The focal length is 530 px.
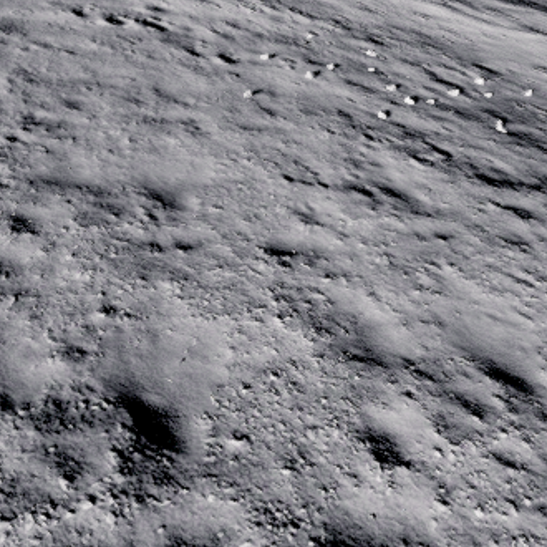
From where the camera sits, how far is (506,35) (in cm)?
2013

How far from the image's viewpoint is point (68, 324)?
267 inches

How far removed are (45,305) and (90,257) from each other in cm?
95

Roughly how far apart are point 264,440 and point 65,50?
11.7m

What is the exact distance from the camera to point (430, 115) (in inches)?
495

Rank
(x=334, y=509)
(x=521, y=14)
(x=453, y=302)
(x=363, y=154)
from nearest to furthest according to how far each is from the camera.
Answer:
(x=334, y=509) → (x=453, y=302) → (x=363, y=154) → (x=521, y=14)

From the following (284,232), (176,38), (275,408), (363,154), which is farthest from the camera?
(176,38)

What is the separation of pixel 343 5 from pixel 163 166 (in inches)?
586

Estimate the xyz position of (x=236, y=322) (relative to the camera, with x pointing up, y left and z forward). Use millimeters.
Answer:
(-550, 407, 6942)

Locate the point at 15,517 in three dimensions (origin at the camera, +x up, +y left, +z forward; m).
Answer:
(-1.92, 2.04, 5.15)

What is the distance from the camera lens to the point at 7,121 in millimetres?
10425

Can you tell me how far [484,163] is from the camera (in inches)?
426

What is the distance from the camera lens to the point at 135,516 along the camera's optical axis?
518 centimetres

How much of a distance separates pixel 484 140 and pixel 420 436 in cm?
841

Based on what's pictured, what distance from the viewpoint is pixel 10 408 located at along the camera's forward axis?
5918 millimetres

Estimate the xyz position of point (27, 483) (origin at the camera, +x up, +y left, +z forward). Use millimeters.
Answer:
(-1734, 2053, 5371)

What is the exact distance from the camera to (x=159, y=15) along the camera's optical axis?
645 inches

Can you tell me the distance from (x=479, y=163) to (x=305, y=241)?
505 centimetres

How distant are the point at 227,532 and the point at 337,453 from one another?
4.06ft

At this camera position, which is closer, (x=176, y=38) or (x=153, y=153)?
(x=153, y=153)

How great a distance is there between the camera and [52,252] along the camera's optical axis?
7.73 m

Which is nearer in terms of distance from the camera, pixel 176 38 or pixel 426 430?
pixel 426 430
